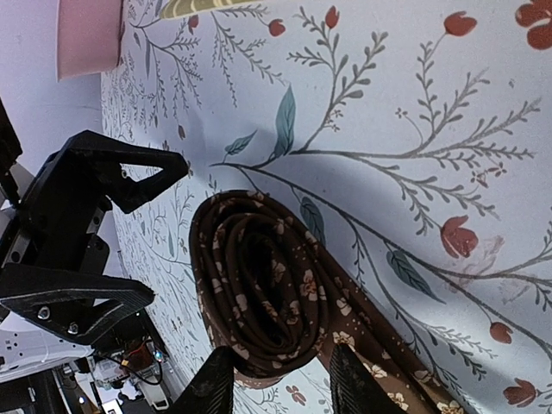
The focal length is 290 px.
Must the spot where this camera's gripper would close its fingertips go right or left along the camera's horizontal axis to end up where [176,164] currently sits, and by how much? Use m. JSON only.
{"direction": "left", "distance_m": 0.058}

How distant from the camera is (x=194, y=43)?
0.152 meters

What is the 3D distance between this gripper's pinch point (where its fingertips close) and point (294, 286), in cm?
2.5

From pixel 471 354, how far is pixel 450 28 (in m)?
0.092

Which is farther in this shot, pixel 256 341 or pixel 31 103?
pixel 31 103

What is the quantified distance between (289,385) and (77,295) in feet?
0.420

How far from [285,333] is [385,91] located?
0.080m

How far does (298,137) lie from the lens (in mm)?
107

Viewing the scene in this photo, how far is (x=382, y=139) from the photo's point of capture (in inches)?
3.16

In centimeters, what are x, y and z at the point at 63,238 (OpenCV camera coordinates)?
(-13.0, 2.1, 14.6)

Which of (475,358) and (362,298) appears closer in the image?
(475,358)

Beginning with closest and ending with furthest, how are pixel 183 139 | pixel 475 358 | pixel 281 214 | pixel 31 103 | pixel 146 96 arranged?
pixel 475 358, pixel 281 214, pixel 183 139, pixel 146 96, pixel 31 103

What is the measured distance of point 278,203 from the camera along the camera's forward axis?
0.395 feet

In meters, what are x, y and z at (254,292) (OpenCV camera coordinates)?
(-0.008, 0.030, 0.096)

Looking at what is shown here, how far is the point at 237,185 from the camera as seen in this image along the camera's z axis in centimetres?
14.6

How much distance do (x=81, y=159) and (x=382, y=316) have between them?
0.608 feet

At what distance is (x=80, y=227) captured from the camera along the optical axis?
6.36 inches

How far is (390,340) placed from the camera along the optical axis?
0.089 meters

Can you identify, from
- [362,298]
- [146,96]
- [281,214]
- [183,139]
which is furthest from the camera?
[146,96]

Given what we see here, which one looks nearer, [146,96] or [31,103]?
[146,96]

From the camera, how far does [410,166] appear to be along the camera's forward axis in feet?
0.247

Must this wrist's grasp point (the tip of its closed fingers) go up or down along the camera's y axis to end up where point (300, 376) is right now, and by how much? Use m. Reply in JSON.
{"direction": "down", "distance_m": 0.042}

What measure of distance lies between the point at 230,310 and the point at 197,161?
11.5cm

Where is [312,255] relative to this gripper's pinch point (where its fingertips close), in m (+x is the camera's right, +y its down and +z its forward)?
(0.012, -0.033, 0.014)

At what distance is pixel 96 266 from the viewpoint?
16.4 centimetres

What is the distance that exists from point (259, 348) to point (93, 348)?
1.787 feet

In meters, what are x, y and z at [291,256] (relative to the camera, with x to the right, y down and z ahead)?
(0.005, 0.019, 0.105)
